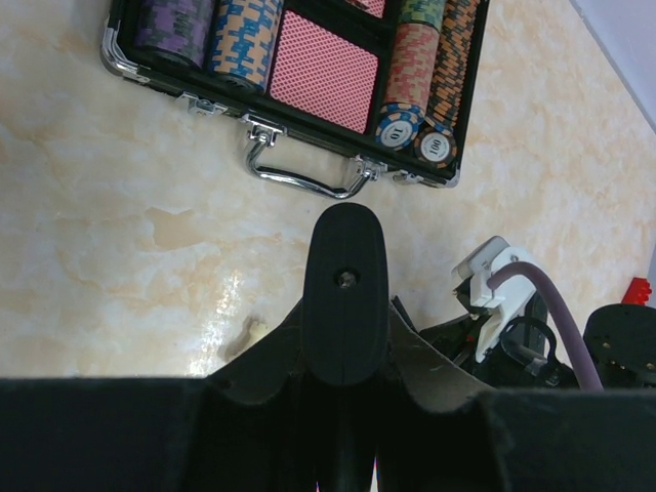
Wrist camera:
Say the depth of point <586, 296>. In cm, please. Tell me briefly.
Answer:
Looks like 64.1 cm.
how far behind point <9, 299>, depth-wise, is point <359, 40>? In cm, please. Tell me briefly.
Answer:
It's 9.4 cm farther away.
What's the depth of point <157, 243> in this frame? In cm, please. Tell me briefly.
Answer:
It's roughly 30.3 cm from the lens.
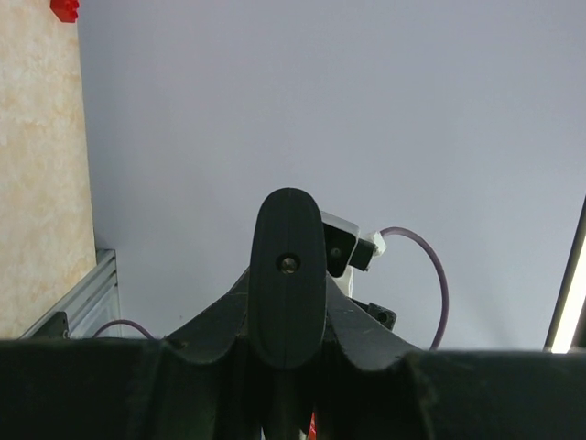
Say the depth of point <248, 35>. In cm, please. Tell me briefly.
Answer:
Looks like 67.0 cm.
What's the depth of point <267, 58> in this frame? In cm, please. Tell me briefly.
Answer:
It's roughly 68.3 cm from the lens.
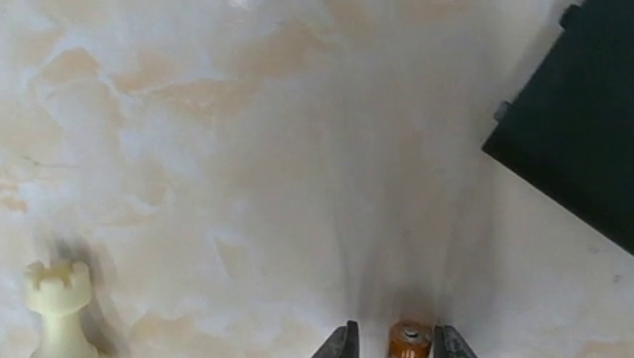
Say the depth of point <254, 197>. In cm, please. Tell me briefly.
Answer:
Looks like 14.6 cm.
What's the depth of point <219, 102> in this frame? In cm, please. Tell me briefly.
Answer:
It's roughly 14.0 cm from the lens.
